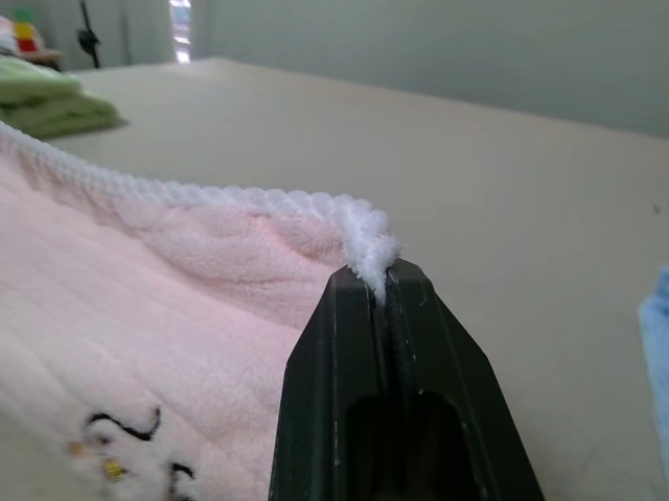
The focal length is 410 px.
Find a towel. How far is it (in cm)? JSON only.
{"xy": [79, 112], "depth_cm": 45.2}
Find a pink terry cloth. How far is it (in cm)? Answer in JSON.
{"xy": [182, 352], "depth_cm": 11.7}
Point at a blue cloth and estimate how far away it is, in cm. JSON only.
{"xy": [653, 312], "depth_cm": 21.3}
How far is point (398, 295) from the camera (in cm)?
7.4
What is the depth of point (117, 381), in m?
0.118
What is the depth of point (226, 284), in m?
0.125
